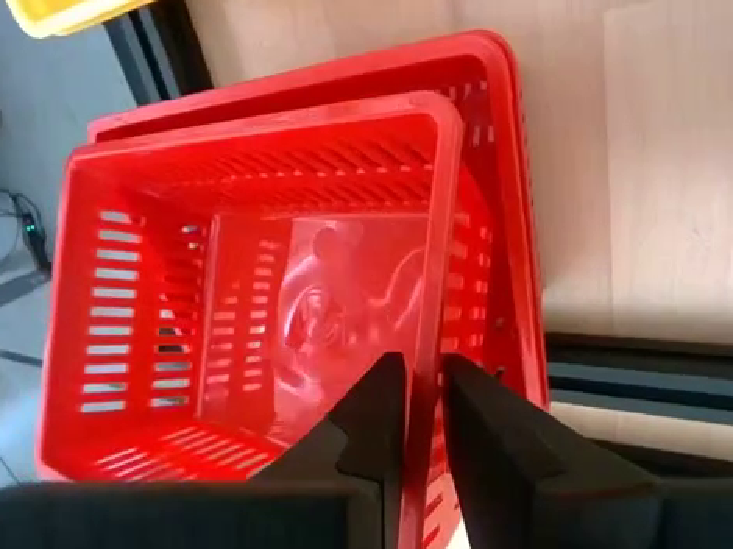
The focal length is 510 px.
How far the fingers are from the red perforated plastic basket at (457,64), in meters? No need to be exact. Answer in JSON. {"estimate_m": 0.07}
